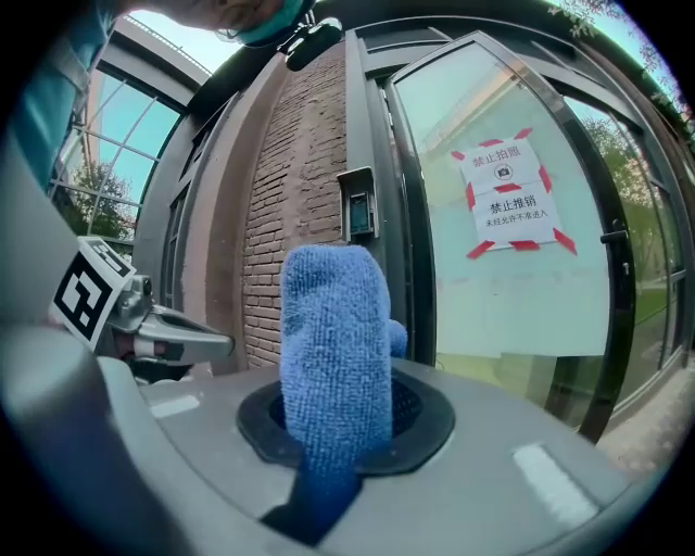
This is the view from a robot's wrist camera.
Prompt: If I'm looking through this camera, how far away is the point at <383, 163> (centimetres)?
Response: 70.7 cm

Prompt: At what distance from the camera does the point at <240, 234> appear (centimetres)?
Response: 100.6 cm

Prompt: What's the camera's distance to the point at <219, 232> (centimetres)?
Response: 89.0 cm

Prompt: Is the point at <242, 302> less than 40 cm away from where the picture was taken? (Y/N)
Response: N

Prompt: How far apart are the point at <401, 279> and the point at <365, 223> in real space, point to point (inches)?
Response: 11.0 in

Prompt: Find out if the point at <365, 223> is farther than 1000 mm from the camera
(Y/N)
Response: N

